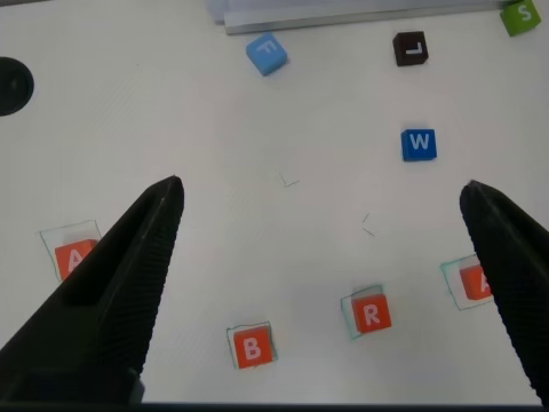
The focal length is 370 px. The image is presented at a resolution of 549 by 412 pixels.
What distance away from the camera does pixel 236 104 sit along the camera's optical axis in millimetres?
366

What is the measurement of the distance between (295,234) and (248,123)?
0.387 feet

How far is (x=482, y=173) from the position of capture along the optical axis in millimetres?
375

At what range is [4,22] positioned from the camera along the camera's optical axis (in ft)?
1.188

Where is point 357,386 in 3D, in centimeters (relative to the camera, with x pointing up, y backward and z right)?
(-16.7, -33.8, 7.7)

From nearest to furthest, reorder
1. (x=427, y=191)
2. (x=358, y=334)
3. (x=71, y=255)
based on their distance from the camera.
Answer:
1. (x=71, y=255)
2. (x=358, y=334)
3. (x=427, y=191)

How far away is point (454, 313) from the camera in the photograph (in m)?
0.353

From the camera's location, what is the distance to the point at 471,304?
355mm

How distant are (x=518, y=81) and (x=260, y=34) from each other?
0.942 feet

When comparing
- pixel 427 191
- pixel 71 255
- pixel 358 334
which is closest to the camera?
pixel 71 255

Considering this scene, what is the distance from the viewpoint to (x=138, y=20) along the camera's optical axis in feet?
1.218

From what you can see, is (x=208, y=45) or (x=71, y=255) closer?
(x=71, y=255)

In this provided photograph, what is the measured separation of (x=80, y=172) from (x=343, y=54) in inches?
11.17

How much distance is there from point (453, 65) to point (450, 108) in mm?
49

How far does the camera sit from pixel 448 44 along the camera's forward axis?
1.287 ft

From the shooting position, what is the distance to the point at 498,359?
0.349 metres

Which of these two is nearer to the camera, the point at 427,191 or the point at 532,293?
the point at 532,293

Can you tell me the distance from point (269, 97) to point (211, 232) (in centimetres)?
14.5

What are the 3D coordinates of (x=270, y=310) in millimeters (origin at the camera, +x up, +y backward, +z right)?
(-97, -342, -3)

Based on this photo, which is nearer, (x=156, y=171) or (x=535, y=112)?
(x=156, y=171)

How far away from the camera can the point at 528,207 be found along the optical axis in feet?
1.226

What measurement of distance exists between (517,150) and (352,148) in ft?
0.596

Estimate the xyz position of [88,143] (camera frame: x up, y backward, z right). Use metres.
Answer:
(0.058, -0.352, -0.174)
